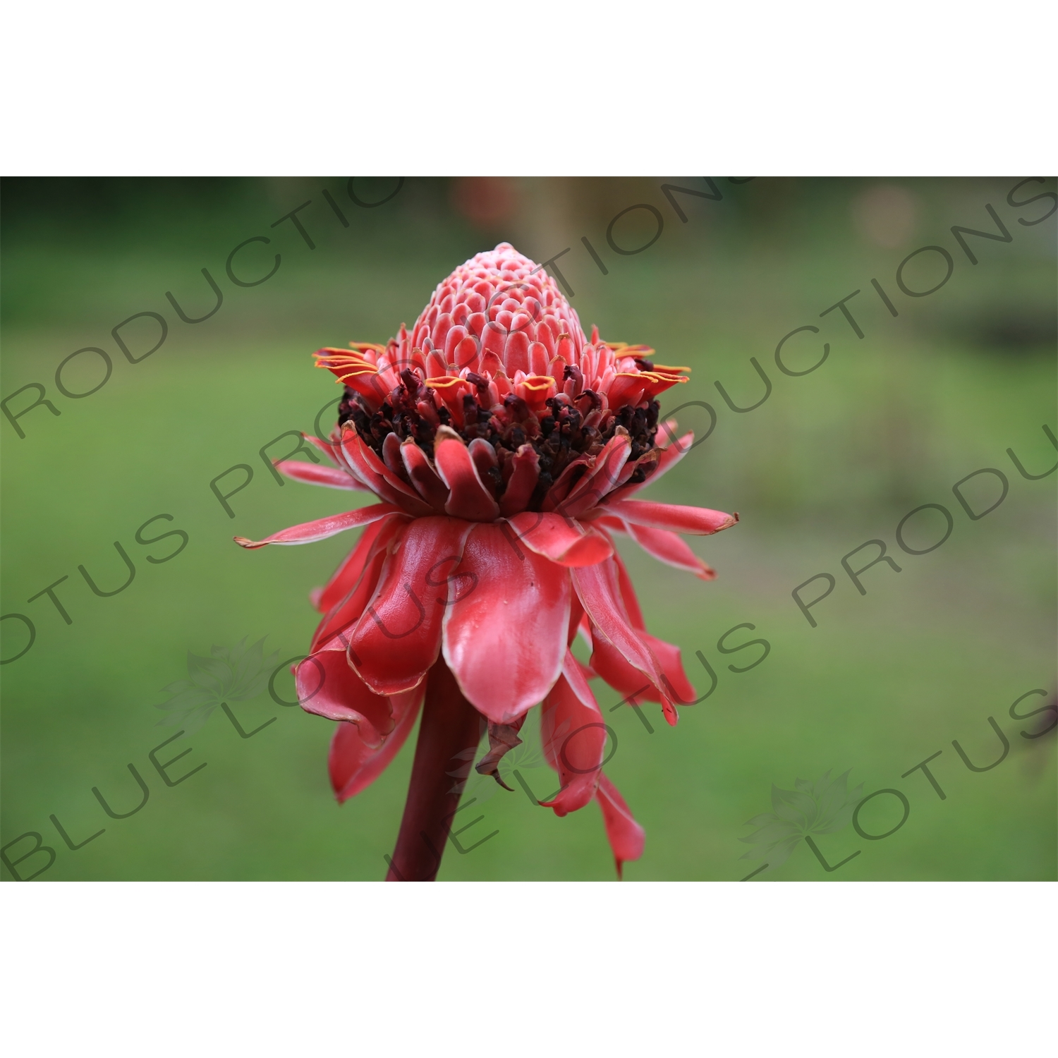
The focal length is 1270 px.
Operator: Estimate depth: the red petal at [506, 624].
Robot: About 36.7 centimetres
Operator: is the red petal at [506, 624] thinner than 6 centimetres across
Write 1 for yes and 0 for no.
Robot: 1
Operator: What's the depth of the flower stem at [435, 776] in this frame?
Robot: About 39.8 centimetres
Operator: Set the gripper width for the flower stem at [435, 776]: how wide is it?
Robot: About 1.6 centimetres
